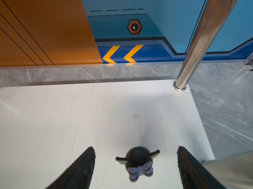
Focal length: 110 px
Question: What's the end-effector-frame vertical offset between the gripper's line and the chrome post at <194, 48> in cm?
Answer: 6.7 cm up.

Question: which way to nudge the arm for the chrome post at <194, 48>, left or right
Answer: Right.

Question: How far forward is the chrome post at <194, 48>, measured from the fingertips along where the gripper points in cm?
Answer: 12.8 cm.

